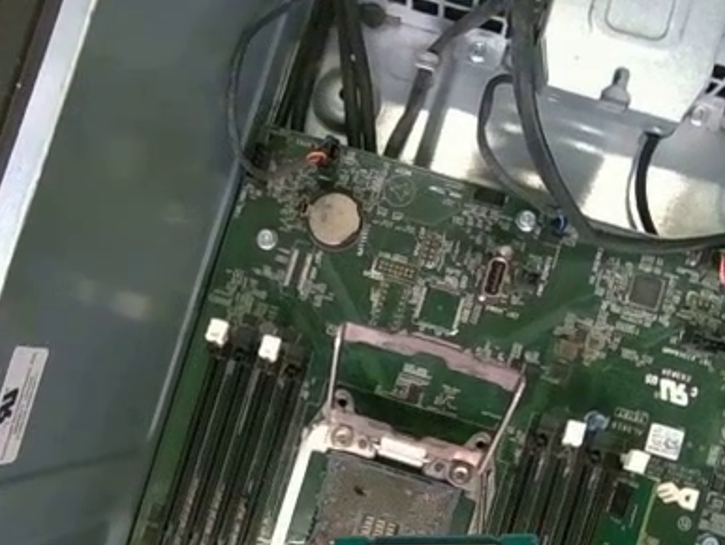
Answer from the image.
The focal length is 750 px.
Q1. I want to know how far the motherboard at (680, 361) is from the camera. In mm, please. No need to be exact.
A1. about 277 mm

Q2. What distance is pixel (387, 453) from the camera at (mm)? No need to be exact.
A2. about 273 mm

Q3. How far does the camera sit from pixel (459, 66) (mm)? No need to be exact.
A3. about 317 mm

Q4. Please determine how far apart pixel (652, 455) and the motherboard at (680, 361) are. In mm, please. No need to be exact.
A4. about 37 mm

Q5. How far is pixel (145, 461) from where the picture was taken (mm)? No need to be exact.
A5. about 283 mm

